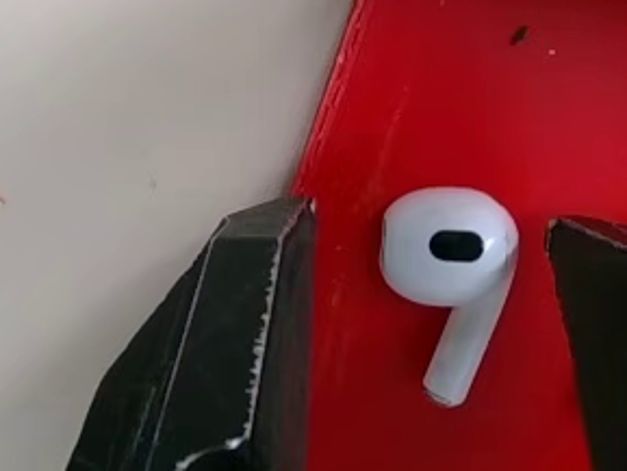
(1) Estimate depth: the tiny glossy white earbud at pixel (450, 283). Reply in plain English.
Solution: I'd estimate 10.6cm.
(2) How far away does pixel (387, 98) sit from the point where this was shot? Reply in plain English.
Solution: Close to 10.9cm.
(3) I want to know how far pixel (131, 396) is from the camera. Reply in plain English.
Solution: I'd say 6.9cm.
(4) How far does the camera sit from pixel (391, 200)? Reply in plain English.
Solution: Approximately 11.4cm.
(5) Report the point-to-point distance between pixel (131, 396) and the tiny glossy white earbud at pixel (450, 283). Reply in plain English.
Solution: Approximately 4.9cm.
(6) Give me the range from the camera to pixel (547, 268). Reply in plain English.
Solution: It's 11.7cm away.
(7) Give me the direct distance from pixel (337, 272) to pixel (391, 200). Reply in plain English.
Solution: It comes to 1.2cm.
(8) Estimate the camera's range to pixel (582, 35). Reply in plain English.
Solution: About 10.7cm from the camera.
